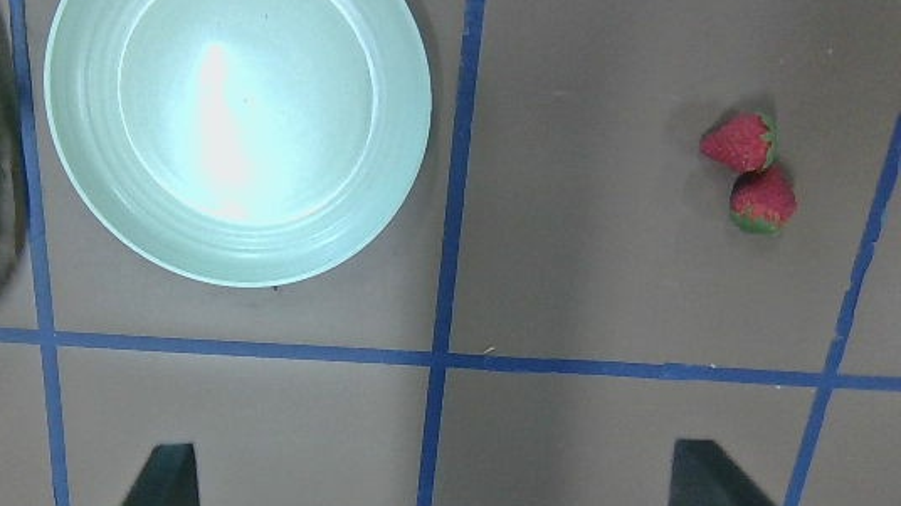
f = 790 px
Operator: Would moving the gripper 200 mm in its pointing direction leave it still before the strawberry at (742, 143)?
Robot: Yes.
Operator: Should the TCP slide left or right to align with the strawberry at (742, 143)?
Robot: Right.
Operator: In the wrist camera image, does the gripper need to move up or down to point straight at the strawberry at (742, 143)?
Robot: Up.
